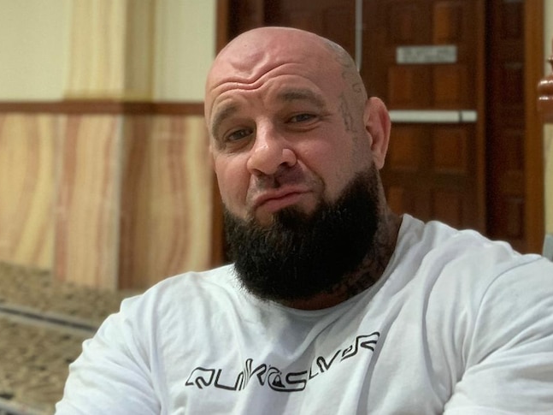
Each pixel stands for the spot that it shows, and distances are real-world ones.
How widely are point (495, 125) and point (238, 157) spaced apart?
2.49m

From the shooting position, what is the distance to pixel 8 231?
4.10 metres

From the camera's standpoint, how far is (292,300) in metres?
0.95

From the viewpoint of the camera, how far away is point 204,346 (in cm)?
93

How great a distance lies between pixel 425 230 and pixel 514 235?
234 centimetres

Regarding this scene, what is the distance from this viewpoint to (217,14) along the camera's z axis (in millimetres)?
3515

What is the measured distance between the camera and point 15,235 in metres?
4.07

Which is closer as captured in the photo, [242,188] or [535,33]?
[242,188]

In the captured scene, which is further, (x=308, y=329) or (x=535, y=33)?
(x=535, y=33)

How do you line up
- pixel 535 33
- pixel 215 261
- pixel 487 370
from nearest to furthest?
pixel 487 370 → pixel 535 33 → pixel 215 261

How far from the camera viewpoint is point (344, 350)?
0.84m

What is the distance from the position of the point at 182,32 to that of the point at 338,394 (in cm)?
308

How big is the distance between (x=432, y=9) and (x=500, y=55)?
15.8 inches

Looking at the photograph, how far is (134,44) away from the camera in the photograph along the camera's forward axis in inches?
139

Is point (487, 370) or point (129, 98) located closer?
point (487, 370)

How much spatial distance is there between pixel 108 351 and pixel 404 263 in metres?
0.45

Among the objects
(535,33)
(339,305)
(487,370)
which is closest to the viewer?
(487,370)

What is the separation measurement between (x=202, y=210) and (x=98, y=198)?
1.84ft

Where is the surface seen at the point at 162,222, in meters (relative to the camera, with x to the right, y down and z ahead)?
(-0.62, 0.08, 3.60)

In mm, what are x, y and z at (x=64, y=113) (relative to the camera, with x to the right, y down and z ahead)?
(-1179, -523, 3662)

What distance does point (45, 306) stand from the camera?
308cm

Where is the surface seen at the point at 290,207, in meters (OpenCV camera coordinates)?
(0.02, 0.00, 0.91)

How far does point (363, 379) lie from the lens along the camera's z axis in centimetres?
79
